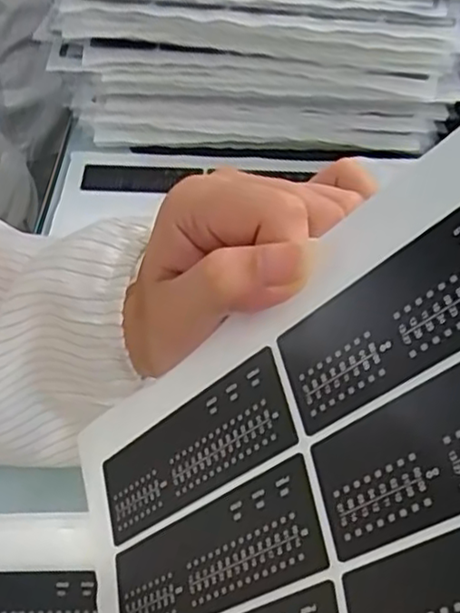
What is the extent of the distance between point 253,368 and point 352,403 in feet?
0.13

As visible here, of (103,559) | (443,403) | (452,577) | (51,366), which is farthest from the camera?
(51,366)

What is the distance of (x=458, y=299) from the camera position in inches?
6.92

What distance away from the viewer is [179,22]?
19.83 inches

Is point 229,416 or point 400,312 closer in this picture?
point 400,312

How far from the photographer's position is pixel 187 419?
0.772 ft

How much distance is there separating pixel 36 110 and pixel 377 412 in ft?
3.50

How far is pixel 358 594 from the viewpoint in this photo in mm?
164

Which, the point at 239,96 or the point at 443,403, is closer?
the point at 443,403

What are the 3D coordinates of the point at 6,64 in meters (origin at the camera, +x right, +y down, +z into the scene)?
(-0.355, -0.376, 1.096)

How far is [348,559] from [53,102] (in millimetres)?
1062

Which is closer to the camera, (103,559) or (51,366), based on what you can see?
(103,559)

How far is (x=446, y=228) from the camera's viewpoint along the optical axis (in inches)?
7.30

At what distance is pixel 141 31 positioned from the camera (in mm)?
514

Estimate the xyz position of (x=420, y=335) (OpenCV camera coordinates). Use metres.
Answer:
(0.051, 0.009, 0.182)

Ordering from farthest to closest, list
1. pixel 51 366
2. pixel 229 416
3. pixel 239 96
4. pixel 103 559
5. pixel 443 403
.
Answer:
pixel 239 96 → pixel 51 366 → pixel 103 559 → pixel 229 416 → pixel 443 403

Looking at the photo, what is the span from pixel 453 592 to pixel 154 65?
0.47 m

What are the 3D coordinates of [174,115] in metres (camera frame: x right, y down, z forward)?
(-0.046, -0.150, 0.556)

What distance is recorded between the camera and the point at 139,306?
0.26m

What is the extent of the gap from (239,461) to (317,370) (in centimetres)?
4.0

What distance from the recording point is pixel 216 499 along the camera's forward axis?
8.41 inches

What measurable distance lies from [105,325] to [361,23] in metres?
0.34

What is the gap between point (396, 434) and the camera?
0.18 metres
